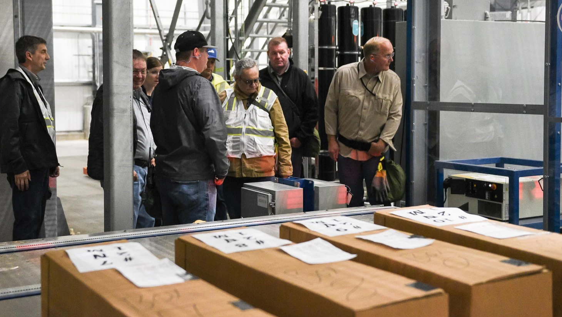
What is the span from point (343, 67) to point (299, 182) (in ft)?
7.82

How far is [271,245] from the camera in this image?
1.30m

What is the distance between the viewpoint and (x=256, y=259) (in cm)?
119

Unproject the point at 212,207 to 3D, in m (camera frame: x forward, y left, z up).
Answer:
(3.83, 0.42, -0.30)

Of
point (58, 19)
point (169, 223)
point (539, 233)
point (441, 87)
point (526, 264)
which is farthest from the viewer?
point (58, 19)

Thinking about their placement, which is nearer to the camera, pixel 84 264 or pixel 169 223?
pixel 84 264

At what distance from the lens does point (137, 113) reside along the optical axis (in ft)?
15.0

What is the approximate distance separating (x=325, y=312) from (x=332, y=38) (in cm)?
642

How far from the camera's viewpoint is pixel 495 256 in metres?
1.20

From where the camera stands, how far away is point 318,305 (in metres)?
0.96

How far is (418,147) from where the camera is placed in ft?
15.4

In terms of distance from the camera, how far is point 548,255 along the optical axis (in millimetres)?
1214

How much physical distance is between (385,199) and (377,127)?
0.58 m

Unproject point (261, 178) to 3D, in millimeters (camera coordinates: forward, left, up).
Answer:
(4499, 137, -145)

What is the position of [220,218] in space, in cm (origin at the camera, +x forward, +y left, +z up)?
(574, 55, -55)

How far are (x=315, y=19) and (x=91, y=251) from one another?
614 cm

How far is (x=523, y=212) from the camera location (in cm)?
447

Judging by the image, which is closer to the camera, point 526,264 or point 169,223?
point 526,264

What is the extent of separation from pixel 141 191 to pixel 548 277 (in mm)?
3937

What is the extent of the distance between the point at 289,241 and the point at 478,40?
3.83 metres

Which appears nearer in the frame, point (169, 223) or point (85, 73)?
point (169, 223)

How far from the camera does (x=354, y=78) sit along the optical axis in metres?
5.01

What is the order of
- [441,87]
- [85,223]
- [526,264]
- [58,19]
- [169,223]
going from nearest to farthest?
[526,264]
[169,223]
[441,87]
[85,223]
[58,19]
